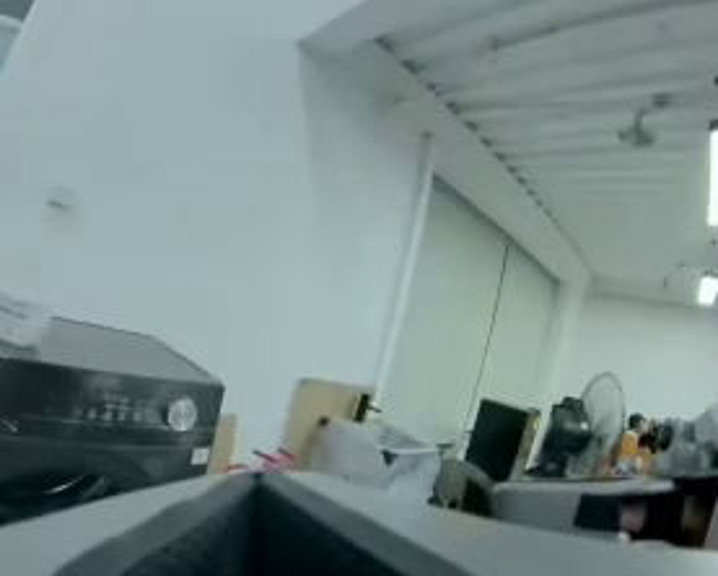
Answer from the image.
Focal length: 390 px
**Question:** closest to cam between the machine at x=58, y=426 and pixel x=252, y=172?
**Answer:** machine at x=58, y=426

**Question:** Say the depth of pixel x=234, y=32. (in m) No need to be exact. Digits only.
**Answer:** 1.5

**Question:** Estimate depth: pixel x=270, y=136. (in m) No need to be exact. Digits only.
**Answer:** 1.7

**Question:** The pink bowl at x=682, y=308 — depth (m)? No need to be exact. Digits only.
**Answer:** Not in the image

